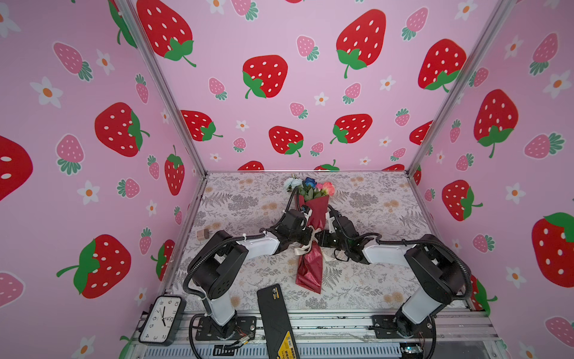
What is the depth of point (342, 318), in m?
0.789
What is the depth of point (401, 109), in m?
1.003
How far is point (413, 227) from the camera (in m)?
1.015
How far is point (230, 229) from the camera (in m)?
1.014
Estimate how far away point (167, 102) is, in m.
0.923
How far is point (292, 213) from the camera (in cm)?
74.0
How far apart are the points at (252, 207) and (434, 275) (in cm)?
81.9
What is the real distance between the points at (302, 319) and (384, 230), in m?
0.532
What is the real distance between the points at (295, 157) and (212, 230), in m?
0.569
